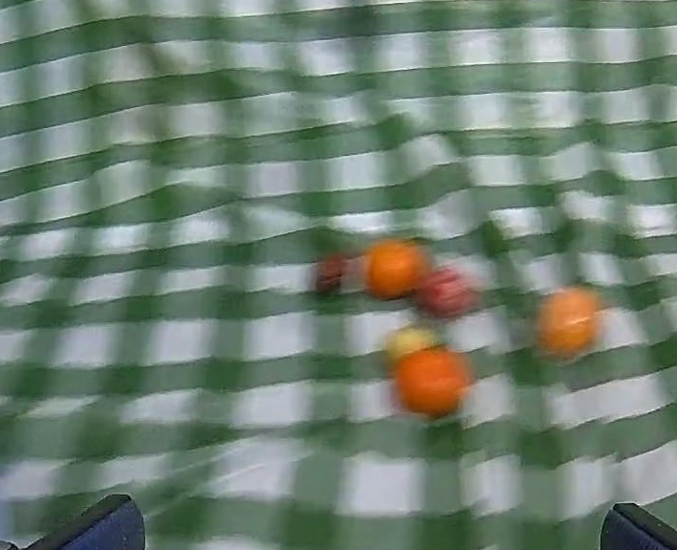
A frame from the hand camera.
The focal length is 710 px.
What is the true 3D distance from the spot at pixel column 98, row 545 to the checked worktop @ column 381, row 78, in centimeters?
Roughly 51.3 cm.
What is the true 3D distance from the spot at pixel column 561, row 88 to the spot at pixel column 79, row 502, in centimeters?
Roughly 47.1 cm.
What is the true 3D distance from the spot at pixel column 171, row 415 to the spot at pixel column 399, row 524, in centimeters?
Roughly 13.7 cm.
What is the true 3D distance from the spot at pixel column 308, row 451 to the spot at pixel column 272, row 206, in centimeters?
Roughly 22.7 cm.
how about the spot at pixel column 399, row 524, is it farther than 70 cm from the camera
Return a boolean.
False
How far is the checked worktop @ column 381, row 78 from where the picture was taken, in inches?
It's roughly 22.5 in from the lens.
